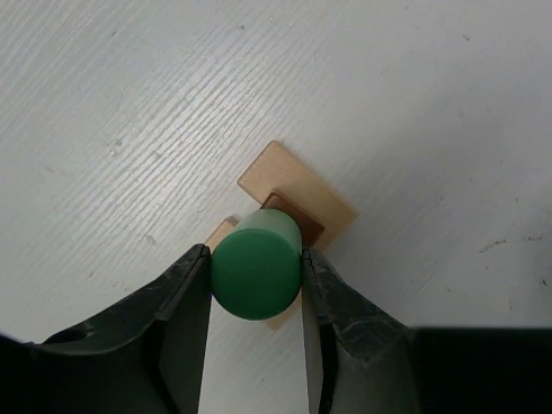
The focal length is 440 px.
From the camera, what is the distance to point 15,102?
0.237m

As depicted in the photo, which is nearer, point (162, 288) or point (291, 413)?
point (162, 288)

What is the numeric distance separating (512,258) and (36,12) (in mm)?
291

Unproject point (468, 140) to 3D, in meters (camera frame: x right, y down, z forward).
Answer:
(0.104, -0.036, 0.238)

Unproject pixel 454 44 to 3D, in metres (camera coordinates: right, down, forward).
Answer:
(0.095, -0.086, 0.234)

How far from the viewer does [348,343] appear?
6.9 centimetres

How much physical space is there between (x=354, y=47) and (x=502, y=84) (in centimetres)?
8.2

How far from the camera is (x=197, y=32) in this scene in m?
0.234

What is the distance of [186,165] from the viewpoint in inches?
9.46

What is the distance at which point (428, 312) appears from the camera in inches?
9.73

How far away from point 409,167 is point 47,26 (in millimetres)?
208

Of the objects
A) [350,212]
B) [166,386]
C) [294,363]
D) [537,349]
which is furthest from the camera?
[294,363]

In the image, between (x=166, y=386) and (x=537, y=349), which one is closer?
(x=537, y=349)

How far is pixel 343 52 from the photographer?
235 millimetres

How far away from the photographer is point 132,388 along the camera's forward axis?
0.215 ft

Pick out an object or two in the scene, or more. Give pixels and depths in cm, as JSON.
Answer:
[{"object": "smooth green cylinder", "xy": [256, 260], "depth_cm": 14.3}]

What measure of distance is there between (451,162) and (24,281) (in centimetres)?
24.6

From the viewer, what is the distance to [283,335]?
9.79 inches
